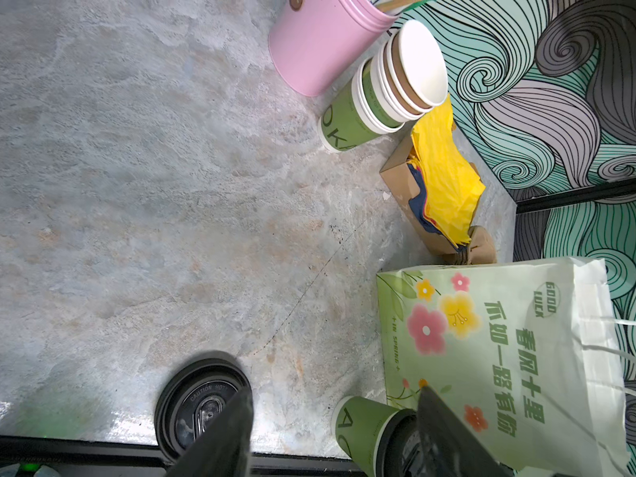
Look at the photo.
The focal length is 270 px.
Straight-line distance, the surface at (203, 327) to the surface at (236, 134): 9 in.
Measured from the camera, the surface at (236, 134) is 14 in away.
The range from the camera to the surface at (130, 325) is 10 in.
The surface at (115, 163) is at a depth of 11 in.
The camera is separated from the surface at (136, 393) by 10 in.
Weighing the surface at (511, 16) against the surface at (551, 311) for camera distance, the nearer is the surface at (551, 311).
The straight-line distance between the surface at (115, 163) and the surface at (551, 311) is 17 in.
The straight-line distance between the surface at (511, 16) and the surface at (130, 325) is 30 in.
